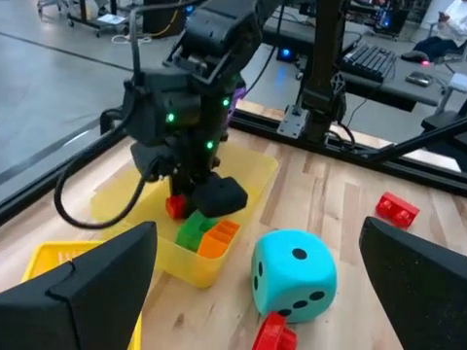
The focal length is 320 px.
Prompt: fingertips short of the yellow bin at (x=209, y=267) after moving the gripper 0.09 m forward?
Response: Yes.

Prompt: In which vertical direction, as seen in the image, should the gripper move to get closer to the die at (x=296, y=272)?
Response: Down.

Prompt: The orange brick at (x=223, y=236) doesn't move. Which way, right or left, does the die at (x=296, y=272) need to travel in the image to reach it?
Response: Left.

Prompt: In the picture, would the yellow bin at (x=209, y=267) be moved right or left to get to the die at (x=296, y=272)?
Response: Right.

